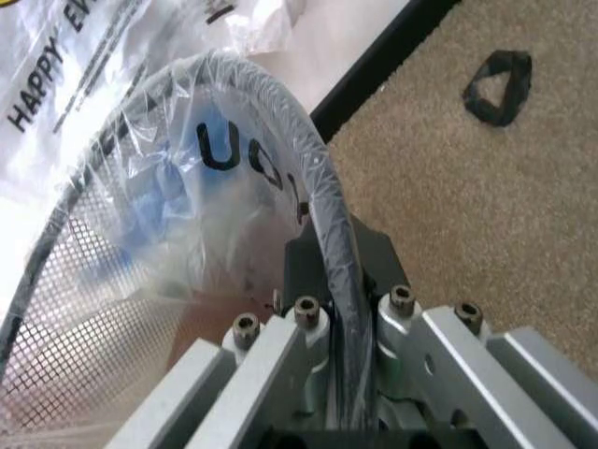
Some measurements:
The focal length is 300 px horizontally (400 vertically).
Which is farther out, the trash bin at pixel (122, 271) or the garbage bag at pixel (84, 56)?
That would be the garbage bag.
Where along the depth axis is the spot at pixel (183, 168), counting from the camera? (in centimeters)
17.5 cm from the camera.
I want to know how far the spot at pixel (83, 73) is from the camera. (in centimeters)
I'd estimate 27.2 cm.
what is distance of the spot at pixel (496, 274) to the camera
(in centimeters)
The depth is 29.6 cm.
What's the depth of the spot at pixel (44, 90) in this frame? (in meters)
Close to 0.268 m.
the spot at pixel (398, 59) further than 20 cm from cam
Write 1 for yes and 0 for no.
1
